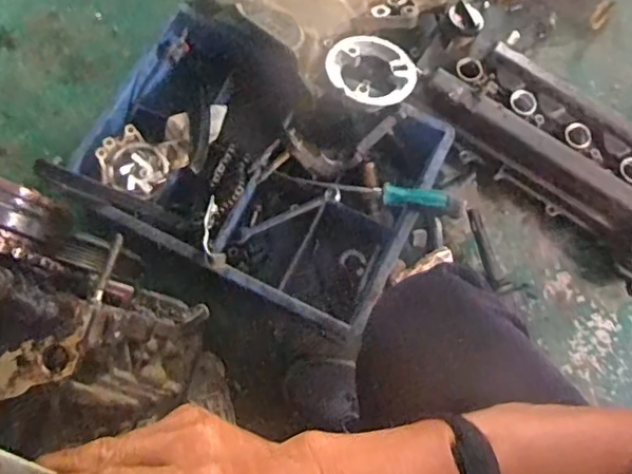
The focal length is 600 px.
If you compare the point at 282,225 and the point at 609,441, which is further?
the point at 282,225

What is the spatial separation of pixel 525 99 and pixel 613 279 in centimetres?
27.9

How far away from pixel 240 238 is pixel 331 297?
0.15 metres

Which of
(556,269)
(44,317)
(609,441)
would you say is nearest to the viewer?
(44,317)

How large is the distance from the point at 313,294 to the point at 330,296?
2.4 cm

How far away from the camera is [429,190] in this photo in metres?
0.75

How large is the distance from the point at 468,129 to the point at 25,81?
65.6cm

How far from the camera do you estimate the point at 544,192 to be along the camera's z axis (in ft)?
2.75

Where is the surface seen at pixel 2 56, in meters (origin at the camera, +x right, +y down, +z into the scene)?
(-0.478, -0.275, 0.899)

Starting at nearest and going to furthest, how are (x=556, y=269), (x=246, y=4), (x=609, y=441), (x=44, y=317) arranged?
(x=44, y=317) < (x=609, y=441) < (x=246, y=4) < (x=556, y=269)

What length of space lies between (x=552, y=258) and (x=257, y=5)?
543mm

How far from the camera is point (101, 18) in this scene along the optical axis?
92.3 cm

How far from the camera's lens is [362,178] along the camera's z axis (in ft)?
2.73

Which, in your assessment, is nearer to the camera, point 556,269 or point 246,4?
point 246,4

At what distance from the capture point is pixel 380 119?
0.79 meters

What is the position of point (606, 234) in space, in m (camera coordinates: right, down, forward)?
(0.393, -0.003, 0.823)

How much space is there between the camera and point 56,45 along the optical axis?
0.91m

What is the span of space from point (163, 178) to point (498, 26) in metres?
0.58

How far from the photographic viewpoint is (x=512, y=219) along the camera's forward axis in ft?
2.92

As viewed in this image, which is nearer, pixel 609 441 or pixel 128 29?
pixel 609 441

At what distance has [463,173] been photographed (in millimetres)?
886

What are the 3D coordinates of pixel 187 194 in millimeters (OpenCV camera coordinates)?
(-175, -58, 813)

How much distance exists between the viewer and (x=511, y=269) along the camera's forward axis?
0.86m
